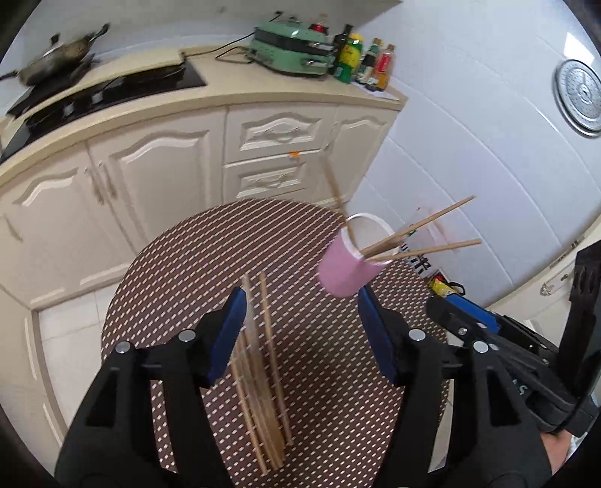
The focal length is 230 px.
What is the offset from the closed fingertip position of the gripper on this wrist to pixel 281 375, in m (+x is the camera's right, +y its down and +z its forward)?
(-0.025, 0.151, 0.128)

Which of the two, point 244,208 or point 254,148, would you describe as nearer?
point 244,208

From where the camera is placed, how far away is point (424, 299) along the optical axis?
38.2 cm

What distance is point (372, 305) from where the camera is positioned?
0.100 meters

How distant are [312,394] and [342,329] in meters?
0.108

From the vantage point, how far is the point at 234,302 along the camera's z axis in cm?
10.4

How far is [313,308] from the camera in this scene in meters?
0.328

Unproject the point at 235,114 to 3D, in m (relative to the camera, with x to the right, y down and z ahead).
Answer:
(-0.187, -0.331, 0.582)

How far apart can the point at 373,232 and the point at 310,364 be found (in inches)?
8.07

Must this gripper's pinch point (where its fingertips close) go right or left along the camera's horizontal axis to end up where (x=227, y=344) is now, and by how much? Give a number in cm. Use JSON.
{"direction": "left", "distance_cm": 3.1}

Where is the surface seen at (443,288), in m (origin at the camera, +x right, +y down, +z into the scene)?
(0.672, 0.270, 0.931)

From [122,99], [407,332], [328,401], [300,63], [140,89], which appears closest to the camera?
[407,332]

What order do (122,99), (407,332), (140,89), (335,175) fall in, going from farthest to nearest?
(335,175) → (140,89) → (122,99) → (407,332)

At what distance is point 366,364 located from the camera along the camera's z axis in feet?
0.951

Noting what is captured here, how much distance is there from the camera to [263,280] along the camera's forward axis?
13.19 inches

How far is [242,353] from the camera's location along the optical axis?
0.863 feet

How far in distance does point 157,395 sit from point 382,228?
38.2 cm

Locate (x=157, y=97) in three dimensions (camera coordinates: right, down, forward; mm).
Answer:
(-369, -342, 437)

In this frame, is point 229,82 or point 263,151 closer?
point 229,82

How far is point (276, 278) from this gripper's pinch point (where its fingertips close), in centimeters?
21.8

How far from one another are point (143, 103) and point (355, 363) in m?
0.706

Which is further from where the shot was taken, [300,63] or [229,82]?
[300,63]

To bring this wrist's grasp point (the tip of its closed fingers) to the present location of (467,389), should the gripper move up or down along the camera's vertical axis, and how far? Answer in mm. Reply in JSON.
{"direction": "down", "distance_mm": 20}

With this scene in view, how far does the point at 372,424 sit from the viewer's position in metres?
0.232

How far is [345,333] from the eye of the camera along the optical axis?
31.4 centimetres

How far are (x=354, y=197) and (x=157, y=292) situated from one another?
129.3 centimetres

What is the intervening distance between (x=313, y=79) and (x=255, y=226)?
2.203 ft
